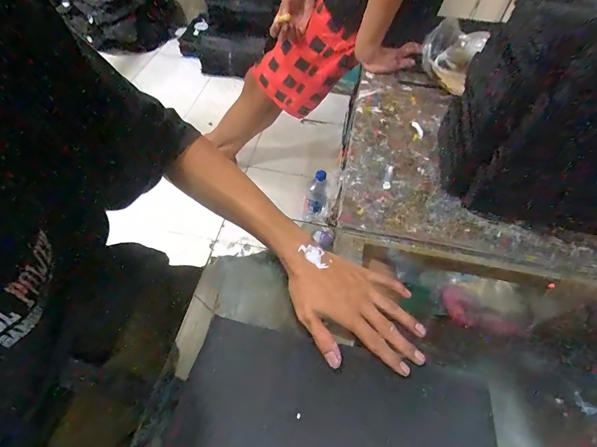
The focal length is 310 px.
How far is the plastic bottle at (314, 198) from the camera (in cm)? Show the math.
Edges: (320, 169), (311, 221)
Real size ~ 17.4 cm
Apparent size = sqrt((320 - 311)**2 + (221 - 169)**2) = 53 px
Depth = focal length * real size / apparent size = 310 * 17.4 / 53 = 101.8 cm
